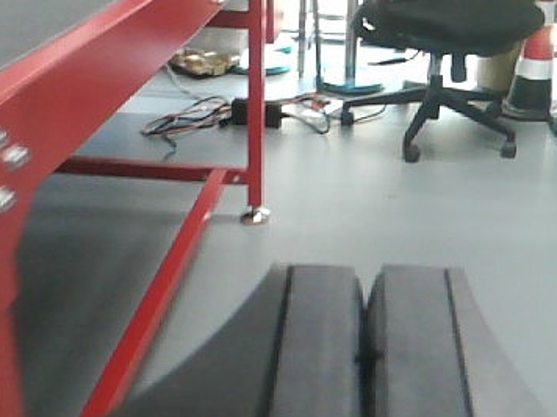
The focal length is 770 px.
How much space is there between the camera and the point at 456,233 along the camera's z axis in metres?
2.08

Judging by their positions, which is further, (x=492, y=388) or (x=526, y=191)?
(x=526, y=191)

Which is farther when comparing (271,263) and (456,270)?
(271,263)

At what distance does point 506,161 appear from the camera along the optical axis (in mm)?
2536

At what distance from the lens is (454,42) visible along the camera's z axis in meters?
2.34

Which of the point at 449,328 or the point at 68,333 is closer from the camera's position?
the point at 449,328

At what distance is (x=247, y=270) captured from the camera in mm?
1921

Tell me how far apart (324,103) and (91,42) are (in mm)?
2219

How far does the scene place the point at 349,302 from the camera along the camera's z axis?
112 millimetres

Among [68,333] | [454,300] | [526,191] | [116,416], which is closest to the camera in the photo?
[116,416]

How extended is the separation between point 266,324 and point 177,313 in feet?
5.50

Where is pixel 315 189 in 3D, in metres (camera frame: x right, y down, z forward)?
(0.110, -0.058, 2.347)

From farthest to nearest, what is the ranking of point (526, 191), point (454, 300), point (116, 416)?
point (526, 191) → point (454, 300) → point (116, 416)

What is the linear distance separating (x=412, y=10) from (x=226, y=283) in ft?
3.90

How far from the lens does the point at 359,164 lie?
252.7cm

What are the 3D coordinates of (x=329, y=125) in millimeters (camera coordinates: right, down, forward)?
(186, -309, 2849)

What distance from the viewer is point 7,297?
2.133 feet

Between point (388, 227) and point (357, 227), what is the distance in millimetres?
86

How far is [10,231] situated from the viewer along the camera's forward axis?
0.63m

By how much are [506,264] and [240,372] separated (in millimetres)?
1920

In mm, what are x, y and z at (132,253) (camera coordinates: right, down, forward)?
(-356, 108, 1950)

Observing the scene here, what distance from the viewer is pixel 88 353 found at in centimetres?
158.7

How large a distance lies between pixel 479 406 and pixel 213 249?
6.387 feet
